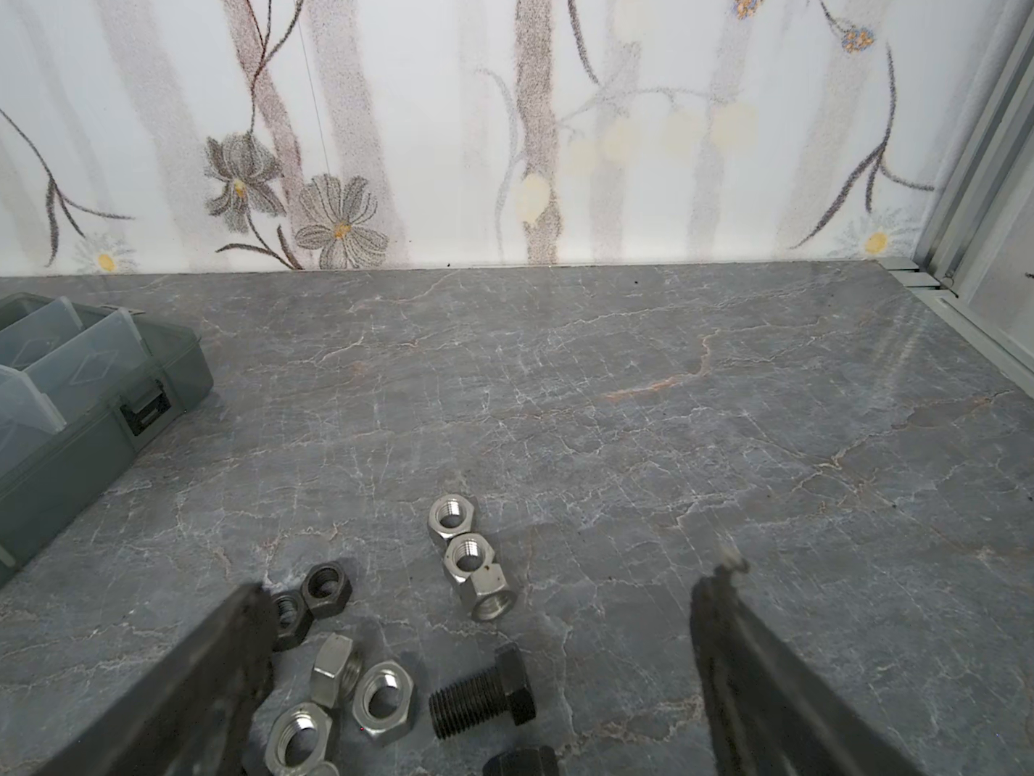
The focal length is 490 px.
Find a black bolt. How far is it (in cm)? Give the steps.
Location: (481, 700)
Endpoints: (429, 702), (528, 681)
Size in the image = √((528 - 429)² + (702 - 681)²) = 101 px
Physical size ≈ 4.2 cm
Depth = focal length · physical size / size in the image = 490 · 4.2 / 101 = 20.4 cm
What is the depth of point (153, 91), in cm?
46.0
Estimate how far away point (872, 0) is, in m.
0.39
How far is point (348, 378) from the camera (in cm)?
38.9
